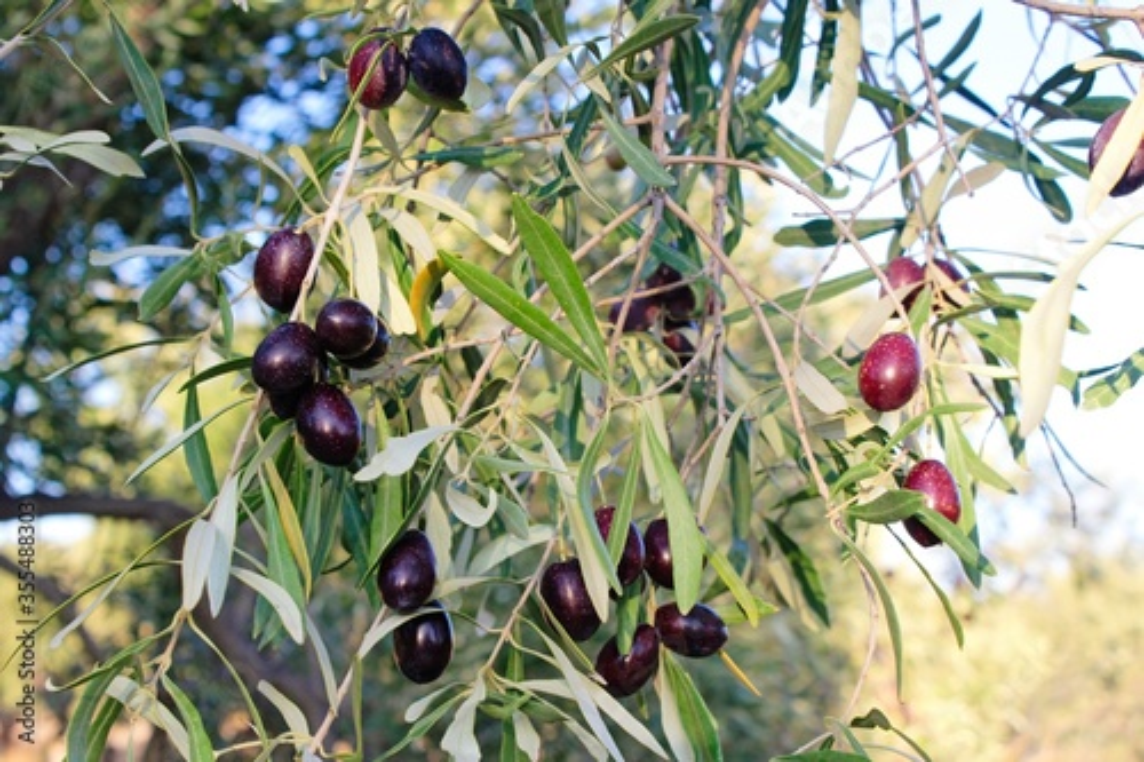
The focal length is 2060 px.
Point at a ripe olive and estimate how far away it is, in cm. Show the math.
Location: (934, 497)
Edge pixels: (927, 545), (936, 461)
Apparent size = √((936 − 927)² + (545 − 461)²) = 84 px
Physical size ≈ 2.3 cm
Depth = focal length × physical size / apparent size = 2060 × 2.3 / 84 = 56.4 cm
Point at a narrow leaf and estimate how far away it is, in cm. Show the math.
Location: (678, 522)
Edge pixels: (646, 413), (694, 605)
Apparent size = √((694 − 646)² + (605 − 413)²) = 198 px
Physical size ≈ 5.3 cm
Depth = focal length × physical size / apparent size = 2060 × 5.3 / 198 = 55.1 cm
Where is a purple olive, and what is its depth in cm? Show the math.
Location: (424, 644)
Edge pixels: (412, 680), (440, 602)
Apparent size = √((440 − 412)² + (680 − 602)²) = 83 px
Physical size ≈ 2.3 cm
Depth = focal length × physical size / apparent size = 2060 × 2.3 / 83 = 57.1 cm
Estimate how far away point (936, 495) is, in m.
0.559
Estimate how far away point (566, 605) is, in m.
0.577
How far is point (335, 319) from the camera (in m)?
0.545
